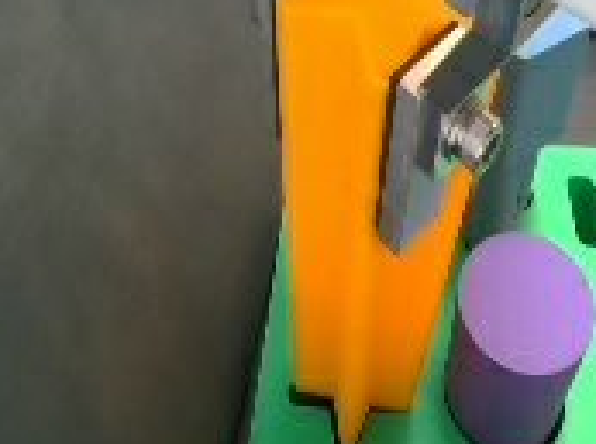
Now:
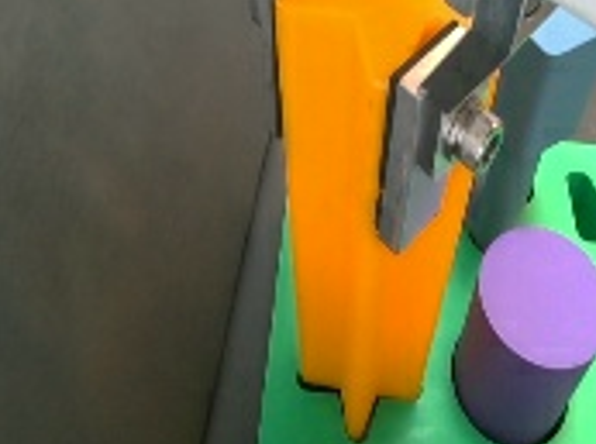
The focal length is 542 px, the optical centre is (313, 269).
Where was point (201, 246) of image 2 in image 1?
[224, 282]
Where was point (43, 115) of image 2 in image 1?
[67, 158]
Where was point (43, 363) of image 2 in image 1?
[63, 403]
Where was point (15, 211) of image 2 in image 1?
[38, 254]
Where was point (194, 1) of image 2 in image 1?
[220, 38]
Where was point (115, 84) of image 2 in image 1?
[139, 124]
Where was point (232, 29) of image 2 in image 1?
[258, 63]
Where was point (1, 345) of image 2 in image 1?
[22, 387]
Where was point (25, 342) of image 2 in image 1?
[46, 383]
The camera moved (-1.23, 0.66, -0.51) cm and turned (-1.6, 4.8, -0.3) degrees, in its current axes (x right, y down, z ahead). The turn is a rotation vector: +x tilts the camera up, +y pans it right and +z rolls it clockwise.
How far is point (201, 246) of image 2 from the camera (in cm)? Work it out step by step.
Match in image 1: (224, 282)
Lens distortion: small
Without the rotation = (224, 282) rotated by (1.6, -4.8, 0.3) degrees = (177, 266)
Shift in x = 177 - 201 = -24 px
Pixels from centre = 177 - 313 = -136 px
Depth = (focal length * move right - pixels from centre * move ahead) / shift = (542 * (-1.23) - (-136) * (-0.51)) / (-24) = (-666.66 - 69.36) / (-24) = -736.02 / (-24) = 30.7 cm
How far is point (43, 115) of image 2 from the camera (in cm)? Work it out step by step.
Match in image 1: (67, 158)
Lens distortion: small, but non-square pixels can throw off triangulation
Depth by eye ~ 25.6 cm
